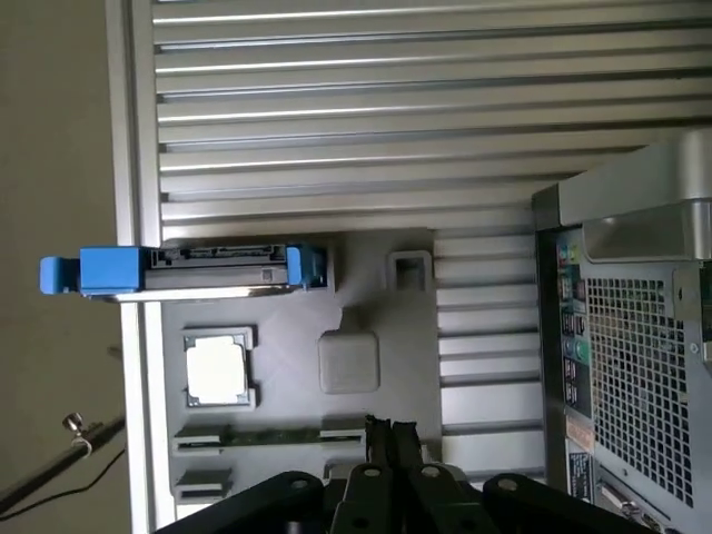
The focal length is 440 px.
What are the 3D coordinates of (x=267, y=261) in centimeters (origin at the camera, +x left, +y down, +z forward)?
(3.9, -0.5, 19.6)

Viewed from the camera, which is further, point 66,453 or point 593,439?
point 66,453

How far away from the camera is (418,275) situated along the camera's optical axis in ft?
1.07

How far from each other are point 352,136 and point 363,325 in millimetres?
152

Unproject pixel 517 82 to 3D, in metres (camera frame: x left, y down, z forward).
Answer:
(-0.132, -0.154, 0.353)

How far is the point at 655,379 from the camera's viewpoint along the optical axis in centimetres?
23.0

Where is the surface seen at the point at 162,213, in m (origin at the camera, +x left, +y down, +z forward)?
(0.154, -0.047, 0.350)

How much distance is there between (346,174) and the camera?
0.35 m

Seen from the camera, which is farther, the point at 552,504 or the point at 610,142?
the point at 610,142

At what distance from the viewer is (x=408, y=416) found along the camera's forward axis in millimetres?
348

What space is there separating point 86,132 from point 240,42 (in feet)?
3.55

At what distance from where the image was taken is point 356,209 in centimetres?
35.2

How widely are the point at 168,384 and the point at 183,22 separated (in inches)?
11.49

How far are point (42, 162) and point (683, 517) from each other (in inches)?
58.32

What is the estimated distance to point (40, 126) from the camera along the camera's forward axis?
1.20 m

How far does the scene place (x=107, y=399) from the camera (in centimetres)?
119.1

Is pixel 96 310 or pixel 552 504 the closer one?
pixel 552 504

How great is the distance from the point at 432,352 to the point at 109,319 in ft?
3.67

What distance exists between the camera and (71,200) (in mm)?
1194

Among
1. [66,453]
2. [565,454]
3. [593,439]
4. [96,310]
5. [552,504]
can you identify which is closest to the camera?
[552,504]

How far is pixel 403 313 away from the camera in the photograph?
13.70 inches

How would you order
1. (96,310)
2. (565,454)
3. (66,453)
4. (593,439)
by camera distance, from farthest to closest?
(96,310)
(66,453)
(565,454)
(593,439)

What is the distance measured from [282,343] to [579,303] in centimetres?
22.1
